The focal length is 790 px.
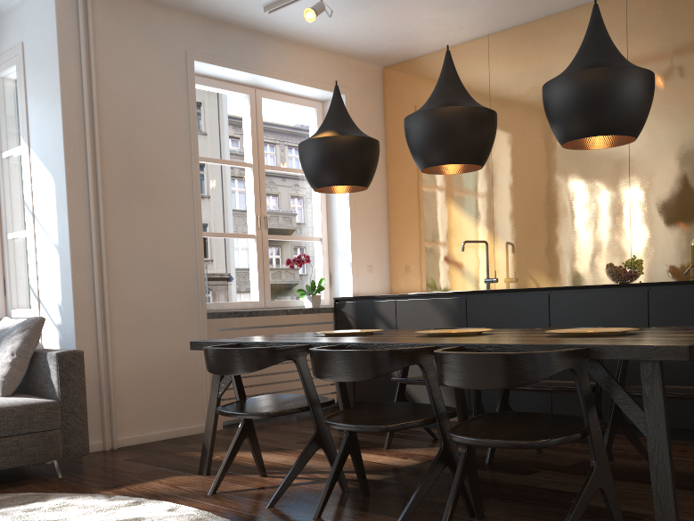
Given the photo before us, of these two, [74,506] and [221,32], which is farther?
[221,32]

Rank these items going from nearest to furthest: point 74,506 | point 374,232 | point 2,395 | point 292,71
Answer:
point 74,506
point 2,395
point 292,71
point 374,232

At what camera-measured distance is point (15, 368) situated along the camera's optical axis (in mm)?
4045

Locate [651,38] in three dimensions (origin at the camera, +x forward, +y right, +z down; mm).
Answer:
(5201, 1945, -1401)

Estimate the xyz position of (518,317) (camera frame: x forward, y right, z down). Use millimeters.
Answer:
(5021, 1095, 362)

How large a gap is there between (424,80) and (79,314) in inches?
131

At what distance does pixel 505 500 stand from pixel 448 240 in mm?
3352

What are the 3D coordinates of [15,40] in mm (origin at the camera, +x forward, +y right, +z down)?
(5172, -2085, -1369)

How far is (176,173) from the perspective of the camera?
529 cm

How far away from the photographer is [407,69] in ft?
21.7

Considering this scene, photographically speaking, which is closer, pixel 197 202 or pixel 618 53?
pixel 618 53

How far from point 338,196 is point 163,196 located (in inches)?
67.7

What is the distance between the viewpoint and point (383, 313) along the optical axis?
5.83 meters

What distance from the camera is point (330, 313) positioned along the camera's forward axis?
6.18 meters

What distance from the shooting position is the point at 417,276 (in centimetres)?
652

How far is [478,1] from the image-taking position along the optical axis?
5.42 metres

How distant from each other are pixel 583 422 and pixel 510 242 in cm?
354

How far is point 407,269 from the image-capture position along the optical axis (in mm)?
6589

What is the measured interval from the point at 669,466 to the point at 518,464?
161 centimetres

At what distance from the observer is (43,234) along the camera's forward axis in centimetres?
495

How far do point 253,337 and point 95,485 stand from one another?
1065mm

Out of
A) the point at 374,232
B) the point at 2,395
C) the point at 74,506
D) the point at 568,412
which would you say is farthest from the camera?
the point at 374,232

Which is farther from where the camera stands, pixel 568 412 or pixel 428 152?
pixel 568 412
